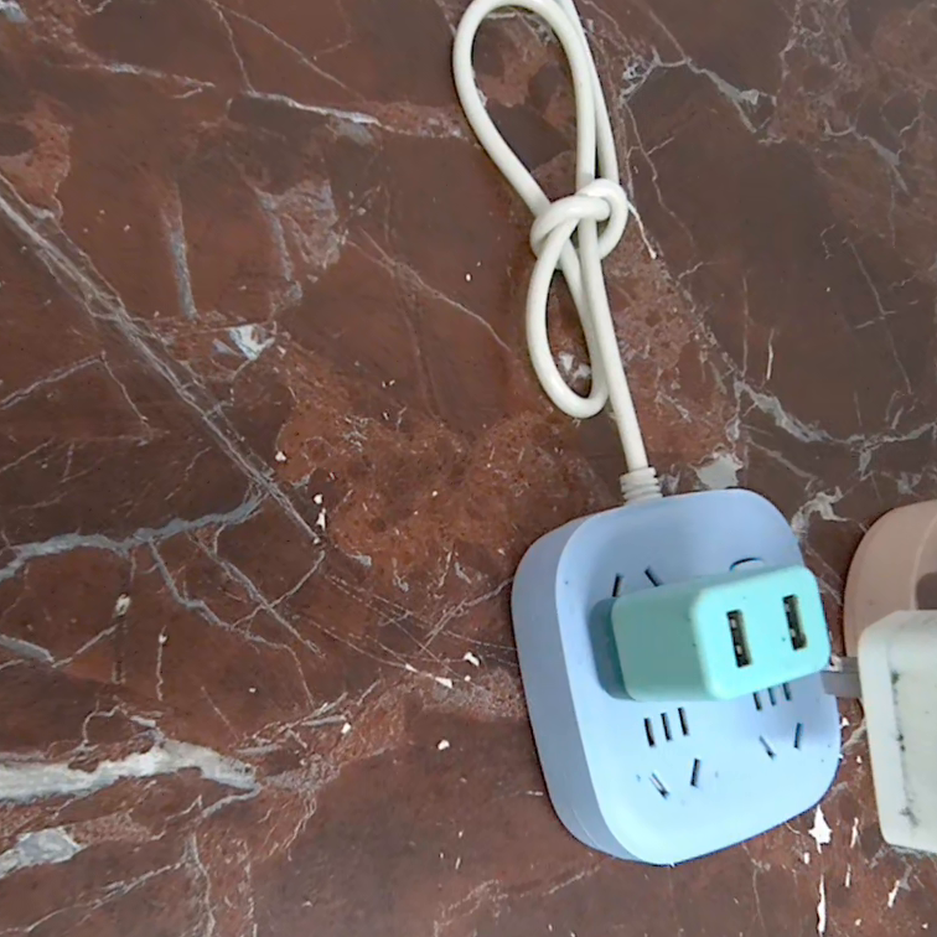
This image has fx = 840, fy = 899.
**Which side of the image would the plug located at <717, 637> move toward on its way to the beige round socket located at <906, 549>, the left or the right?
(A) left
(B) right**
(B)

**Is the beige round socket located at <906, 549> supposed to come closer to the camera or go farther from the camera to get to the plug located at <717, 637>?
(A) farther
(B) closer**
(B)

